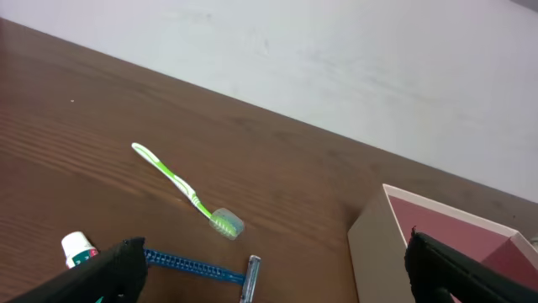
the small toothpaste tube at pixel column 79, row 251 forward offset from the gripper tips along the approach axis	8.9 cm
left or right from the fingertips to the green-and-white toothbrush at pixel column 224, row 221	Left
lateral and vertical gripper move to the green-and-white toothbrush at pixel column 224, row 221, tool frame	Left by 5.0 cm; down by 12.6 cm
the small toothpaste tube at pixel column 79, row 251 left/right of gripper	Left
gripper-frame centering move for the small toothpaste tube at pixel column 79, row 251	Left by 15.4 cm; down by 9.5 cm
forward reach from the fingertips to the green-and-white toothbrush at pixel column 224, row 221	16.2 cm
